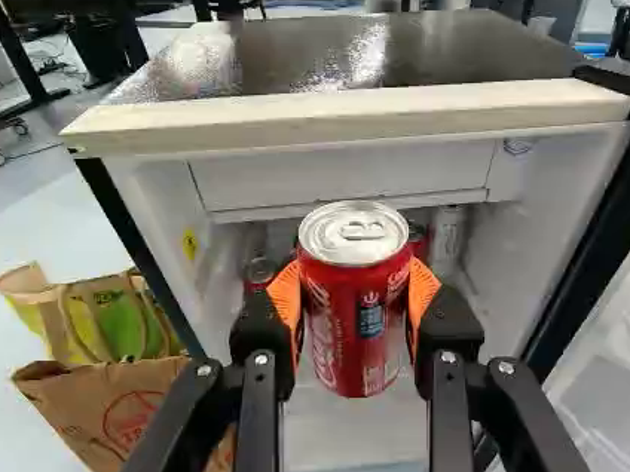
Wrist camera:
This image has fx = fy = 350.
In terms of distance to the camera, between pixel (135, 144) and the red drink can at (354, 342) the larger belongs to pixel (135, 144).
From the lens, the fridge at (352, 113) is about 256 mm away.
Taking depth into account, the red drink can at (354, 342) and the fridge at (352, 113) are 162 mm apart.
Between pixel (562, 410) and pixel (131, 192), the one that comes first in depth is pixel (131, 192).
